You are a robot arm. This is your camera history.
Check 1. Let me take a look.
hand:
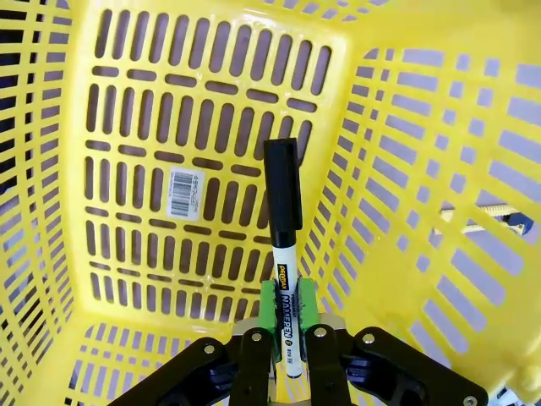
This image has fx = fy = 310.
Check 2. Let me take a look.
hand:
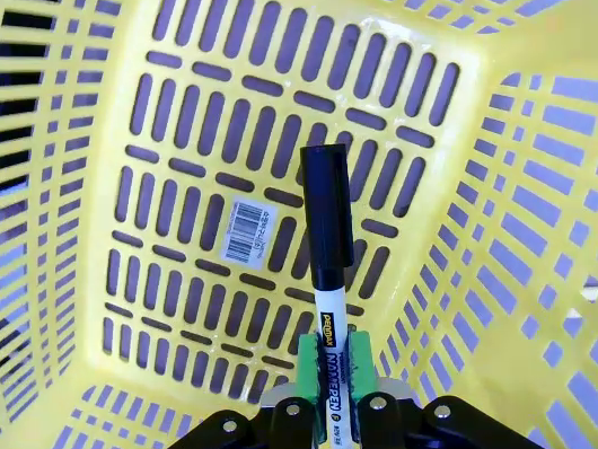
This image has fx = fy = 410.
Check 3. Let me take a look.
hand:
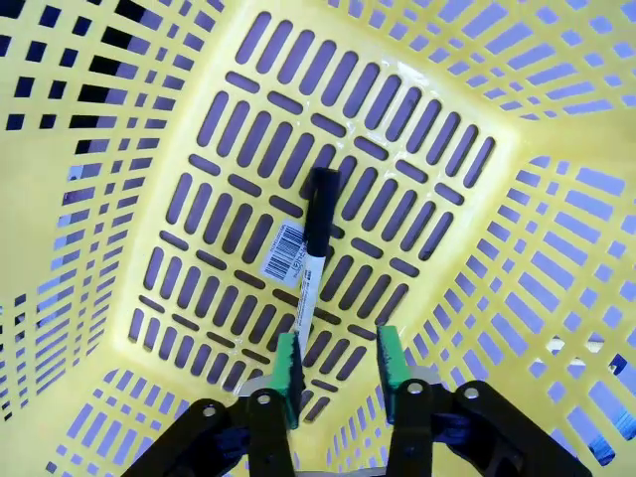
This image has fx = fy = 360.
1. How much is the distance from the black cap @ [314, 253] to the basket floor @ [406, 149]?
Around 0.081 metres, point to point.
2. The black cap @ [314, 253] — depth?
It's about 0.204 metres away.
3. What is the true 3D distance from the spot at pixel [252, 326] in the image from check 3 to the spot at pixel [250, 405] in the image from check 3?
Roughly 0.142 metres in a straight line.
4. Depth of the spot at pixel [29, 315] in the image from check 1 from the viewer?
The spot at pixel [29, 315] in the image from check 1 sits about 0.169 metres away.
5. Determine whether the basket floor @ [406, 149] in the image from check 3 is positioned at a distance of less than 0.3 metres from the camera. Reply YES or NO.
YES.
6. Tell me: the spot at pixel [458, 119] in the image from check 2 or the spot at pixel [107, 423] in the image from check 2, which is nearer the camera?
The spot at pixel [458, 119] in the image from check 2, it seems.
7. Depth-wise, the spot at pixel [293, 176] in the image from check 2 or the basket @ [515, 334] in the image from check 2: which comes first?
The basket @ [515, 334] in the image from check 2, I think.
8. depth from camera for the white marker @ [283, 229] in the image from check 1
It's roughly 0.135 metres from the lens.
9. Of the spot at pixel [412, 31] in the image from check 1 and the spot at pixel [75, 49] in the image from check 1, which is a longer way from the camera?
The spot at pixel [75, 49] in the image from check 1 sits farther back.
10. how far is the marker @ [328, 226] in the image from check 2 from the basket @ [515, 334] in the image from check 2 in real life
Somewhere around 0.079 metres.
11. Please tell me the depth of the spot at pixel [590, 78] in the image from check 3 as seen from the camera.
Looks like 0.097 metres.
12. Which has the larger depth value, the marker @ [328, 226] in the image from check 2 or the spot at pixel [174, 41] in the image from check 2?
The spot at pixel [174, 41] in the image from check 2 is farther.
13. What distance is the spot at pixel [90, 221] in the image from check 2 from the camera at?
Depth: 0.225 metres.
